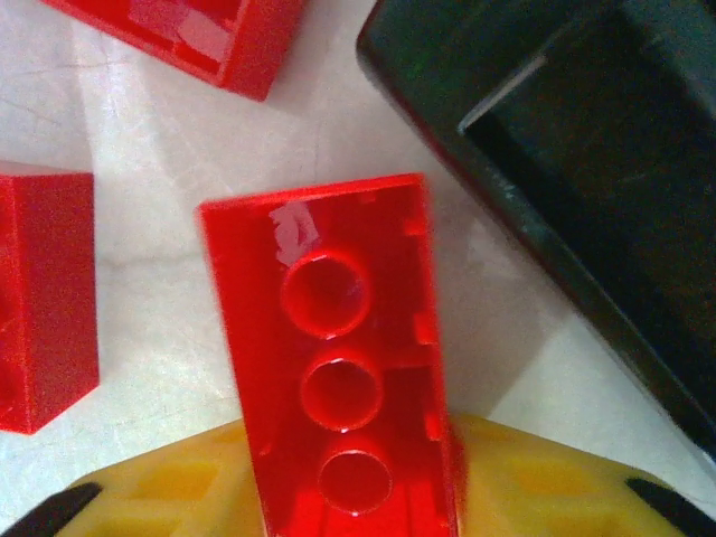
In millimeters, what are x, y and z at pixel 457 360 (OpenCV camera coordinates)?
(21, 18, 88)

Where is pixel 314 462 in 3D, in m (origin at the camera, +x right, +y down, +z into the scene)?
(-0.006, 0.031, 0.070)

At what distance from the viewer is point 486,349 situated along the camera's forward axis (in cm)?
8.7

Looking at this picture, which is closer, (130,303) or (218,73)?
(218,73)

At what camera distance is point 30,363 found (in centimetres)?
7.7

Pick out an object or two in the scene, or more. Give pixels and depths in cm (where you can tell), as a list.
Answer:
- black bin (559, 168)
- red brick (330, 336): 6.1 cm

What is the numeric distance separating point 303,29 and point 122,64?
34mm

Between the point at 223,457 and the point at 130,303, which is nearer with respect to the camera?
the point at 223,457

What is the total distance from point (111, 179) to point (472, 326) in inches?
3.01

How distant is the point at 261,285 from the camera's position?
6.2 cm

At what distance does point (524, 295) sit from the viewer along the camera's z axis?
8.3 cm

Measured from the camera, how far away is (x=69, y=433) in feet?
0.337

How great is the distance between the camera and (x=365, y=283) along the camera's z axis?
0.060 meters

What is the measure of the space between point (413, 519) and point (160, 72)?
9.0 cm

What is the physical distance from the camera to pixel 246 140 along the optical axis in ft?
0.267

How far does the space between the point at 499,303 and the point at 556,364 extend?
17 mm

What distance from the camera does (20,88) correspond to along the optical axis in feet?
0.273
